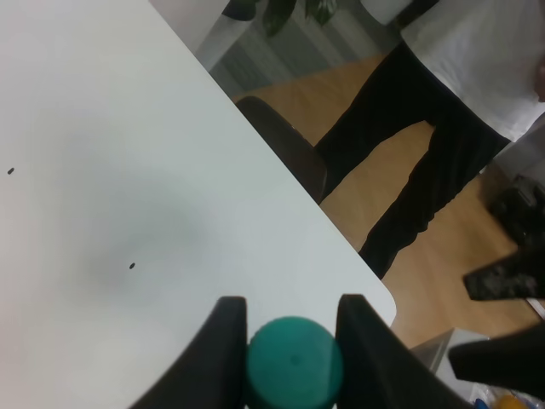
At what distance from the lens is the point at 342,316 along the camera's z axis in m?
0.110

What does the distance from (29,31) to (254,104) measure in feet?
2.358

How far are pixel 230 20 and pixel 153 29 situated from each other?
37.58 inches

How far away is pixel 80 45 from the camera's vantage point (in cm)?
56.7

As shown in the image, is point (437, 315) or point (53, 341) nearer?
point (53, 341)

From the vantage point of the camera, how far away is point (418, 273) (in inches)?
89.06

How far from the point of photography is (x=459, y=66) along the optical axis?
107.5 cm

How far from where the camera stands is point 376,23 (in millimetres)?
4085

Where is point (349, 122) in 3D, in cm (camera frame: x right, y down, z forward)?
(19.1, -22.5, 136.3)

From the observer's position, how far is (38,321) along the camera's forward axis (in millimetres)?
372

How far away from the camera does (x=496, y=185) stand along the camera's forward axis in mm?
3634

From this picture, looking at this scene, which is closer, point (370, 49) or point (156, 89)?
point (156, 89)

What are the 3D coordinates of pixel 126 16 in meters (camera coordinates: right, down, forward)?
(-0.190, -0.240, 0.656)

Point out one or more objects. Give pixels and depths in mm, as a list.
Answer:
- teal cap (295, 361): 102 mm
- white table (103, 169): 490 mm
- standing person (443, 127): 1214 mm
- dark chair (286, 149): 1197 mm

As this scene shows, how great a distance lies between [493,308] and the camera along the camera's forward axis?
8.368ft

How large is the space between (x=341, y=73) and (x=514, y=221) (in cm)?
140.9

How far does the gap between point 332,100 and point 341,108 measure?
0.204 ft

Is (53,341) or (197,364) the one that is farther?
(53,341)
